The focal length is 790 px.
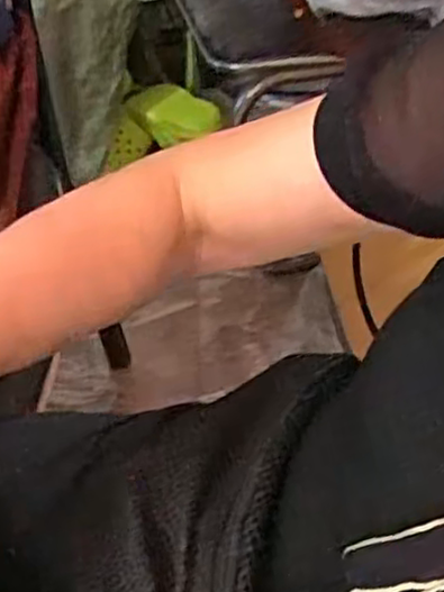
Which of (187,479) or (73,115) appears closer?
(187,479)

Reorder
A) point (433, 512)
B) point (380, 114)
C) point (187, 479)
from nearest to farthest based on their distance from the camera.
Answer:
point (433, 512) < point (380, 114) < point (187, 479)

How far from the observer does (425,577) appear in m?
0.241

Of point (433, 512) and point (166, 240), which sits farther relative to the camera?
point (166, 240)

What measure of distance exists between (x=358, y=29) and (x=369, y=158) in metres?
0.879

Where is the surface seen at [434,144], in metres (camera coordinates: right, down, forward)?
(0.086, -0.061, 0.319)

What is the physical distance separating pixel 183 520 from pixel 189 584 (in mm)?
34

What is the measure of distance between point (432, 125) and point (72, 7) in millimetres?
1256

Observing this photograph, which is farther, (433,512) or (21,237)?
(21,237)

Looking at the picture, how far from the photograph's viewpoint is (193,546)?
33.5 centimetres

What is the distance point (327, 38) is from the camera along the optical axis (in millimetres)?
1140

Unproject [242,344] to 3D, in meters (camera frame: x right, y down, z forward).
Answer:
(0.033, 0.080, 1.282)

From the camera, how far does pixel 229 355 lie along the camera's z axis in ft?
4.195

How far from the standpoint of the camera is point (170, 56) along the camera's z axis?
2084 mm

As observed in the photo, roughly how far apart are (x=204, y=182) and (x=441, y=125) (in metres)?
0.122

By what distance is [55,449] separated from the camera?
50.4cm

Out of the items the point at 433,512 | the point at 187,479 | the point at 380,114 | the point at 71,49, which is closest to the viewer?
the point at 433,512

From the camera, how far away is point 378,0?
1.116m

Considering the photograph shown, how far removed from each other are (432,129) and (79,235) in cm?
17.2

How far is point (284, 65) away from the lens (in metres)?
1.163

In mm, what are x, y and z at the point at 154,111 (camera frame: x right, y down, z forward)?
(-134, -364, 1572)

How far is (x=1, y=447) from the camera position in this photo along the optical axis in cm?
49.2

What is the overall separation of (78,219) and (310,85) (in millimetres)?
898
